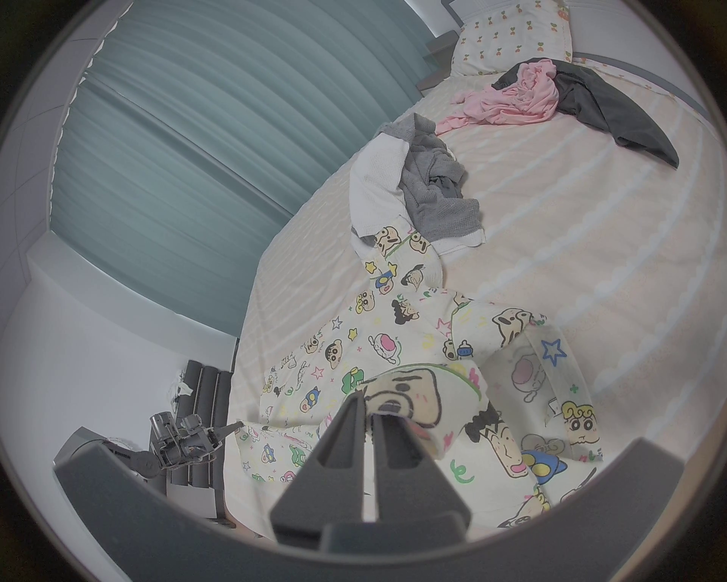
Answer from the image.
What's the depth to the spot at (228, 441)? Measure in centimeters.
50.8

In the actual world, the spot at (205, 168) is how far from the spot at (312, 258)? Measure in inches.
46.9

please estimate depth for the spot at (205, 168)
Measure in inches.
37.6

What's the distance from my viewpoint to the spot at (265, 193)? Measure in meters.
1.207

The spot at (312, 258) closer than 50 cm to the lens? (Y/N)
N

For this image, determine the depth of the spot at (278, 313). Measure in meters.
0.633

